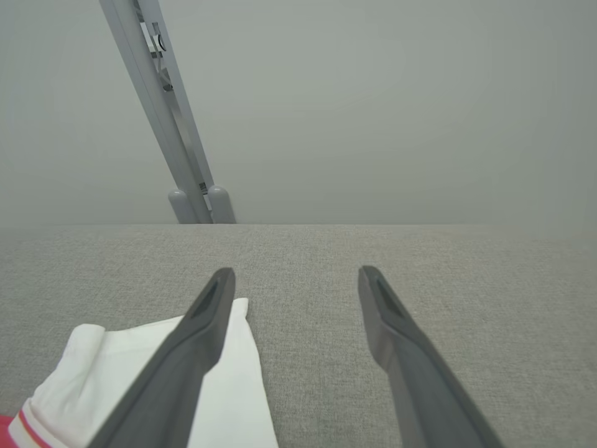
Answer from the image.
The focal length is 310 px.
Point (x=492, y=384) is how far from point (x=470, y=254) in centimetres?
About 11.0 cm apart.
Estimate the distance that separates point (x=282, y=397) and point (x=530, y=93). I need it in centimetres.
~49.1 cm
How do point (x=492, y=384) and point (x=470, y=254) compare, which is closer to the camera?
The nearer one is point (x=492, y=384).
From the camera's point of view, is point (x=301, y=386) or point (x=530, y=93) farther away?
It would be point (x=530, y=93).
distance camera point (x=282, y=397)
I need it in centimetres.
16.4 cm.
From the viewpoint of this shot, is point (x=586, y=48) under 20 cm away? (yes/no)
No.
Let me check the distance from point (x=301, y=386) to point (x=552, y=361). I need it in centimetres.
They're about 14.7 cm apart.
